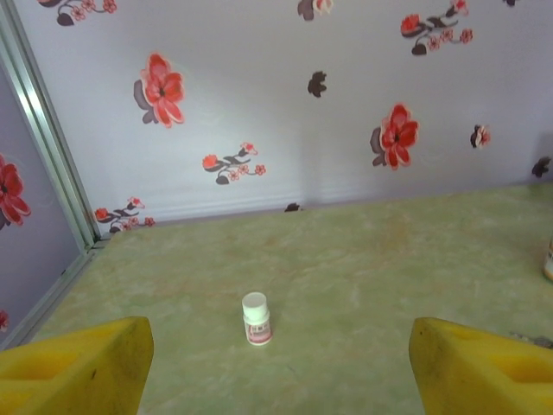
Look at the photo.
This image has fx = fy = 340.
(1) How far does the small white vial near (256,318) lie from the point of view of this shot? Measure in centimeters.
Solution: 34.6cm
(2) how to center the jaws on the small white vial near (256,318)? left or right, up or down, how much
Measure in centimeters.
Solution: Left: 2.5cm and down: 19.5cm
